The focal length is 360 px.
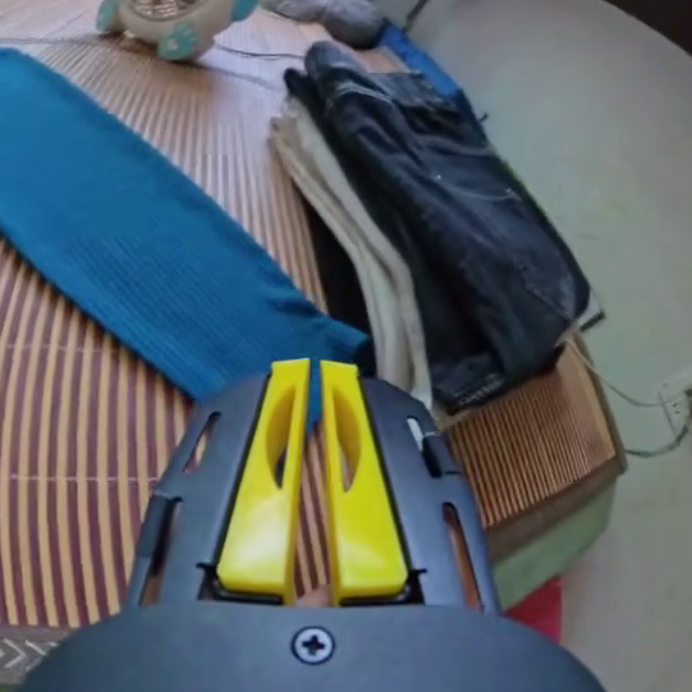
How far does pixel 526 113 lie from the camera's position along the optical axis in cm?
96.9

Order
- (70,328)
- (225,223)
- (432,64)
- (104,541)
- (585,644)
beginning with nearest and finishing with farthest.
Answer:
(104,541), (70,328), (225,223), (585,644), (432,64)

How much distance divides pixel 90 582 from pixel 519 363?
312 mm

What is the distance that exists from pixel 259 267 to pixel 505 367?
0.732 ft

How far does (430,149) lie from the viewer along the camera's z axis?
0.396 m

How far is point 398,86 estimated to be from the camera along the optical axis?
0.416m

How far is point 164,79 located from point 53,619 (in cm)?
66.2

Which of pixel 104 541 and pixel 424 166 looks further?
pixel 424 166

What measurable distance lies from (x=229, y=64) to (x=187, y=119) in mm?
304

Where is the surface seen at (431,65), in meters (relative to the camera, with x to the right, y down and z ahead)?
(0.320, -0.998, 1.053)

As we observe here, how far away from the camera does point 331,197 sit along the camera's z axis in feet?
1.209

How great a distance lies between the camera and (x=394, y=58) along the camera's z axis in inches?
43.88

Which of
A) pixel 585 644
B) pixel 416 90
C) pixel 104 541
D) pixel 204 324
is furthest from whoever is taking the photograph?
pixel 585 644

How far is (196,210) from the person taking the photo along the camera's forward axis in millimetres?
310

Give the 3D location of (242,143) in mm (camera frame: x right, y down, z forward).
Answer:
(-133, -271, 426)

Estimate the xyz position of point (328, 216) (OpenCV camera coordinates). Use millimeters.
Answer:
(-18, -138, 369)

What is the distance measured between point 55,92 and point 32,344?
35.9cm

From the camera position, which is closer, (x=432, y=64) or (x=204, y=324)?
(x=204, y=324)

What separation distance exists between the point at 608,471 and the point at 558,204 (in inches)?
29.86

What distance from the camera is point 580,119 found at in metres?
0.823

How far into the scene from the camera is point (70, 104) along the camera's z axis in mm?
288

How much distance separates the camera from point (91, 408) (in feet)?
0.623

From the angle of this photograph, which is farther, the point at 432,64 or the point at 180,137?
the point at 432,64
